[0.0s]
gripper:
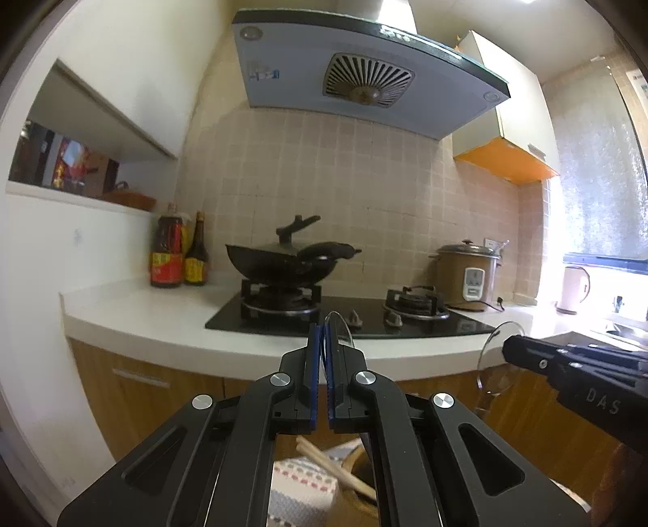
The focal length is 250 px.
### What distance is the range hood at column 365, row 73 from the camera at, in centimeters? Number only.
65.8

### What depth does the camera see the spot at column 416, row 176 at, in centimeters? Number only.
101.5

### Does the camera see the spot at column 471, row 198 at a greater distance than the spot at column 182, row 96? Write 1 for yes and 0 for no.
1

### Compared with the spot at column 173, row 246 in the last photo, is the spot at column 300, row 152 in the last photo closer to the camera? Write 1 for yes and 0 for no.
0

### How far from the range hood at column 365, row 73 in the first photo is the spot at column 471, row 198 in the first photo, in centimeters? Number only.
79.4

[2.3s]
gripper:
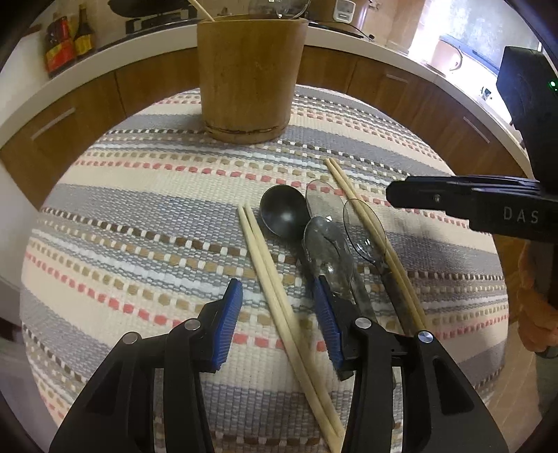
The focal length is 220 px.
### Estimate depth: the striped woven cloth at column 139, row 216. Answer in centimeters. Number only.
14.5

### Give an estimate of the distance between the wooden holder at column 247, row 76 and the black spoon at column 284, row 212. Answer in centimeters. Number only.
11.3

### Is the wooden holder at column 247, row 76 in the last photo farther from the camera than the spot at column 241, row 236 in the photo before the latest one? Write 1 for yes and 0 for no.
0

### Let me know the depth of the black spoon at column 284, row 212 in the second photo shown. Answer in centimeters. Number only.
14.3

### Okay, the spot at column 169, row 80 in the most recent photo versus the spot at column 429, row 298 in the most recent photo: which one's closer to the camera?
spot at column 429, row 298 in the most recent photo

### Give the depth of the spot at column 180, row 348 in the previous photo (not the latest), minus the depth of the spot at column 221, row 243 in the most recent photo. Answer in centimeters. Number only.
20.8

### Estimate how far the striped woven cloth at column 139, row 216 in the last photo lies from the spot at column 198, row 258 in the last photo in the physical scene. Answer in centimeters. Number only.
6.5

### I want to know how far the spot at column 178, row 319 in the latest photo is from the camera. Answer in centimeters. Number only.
11.5

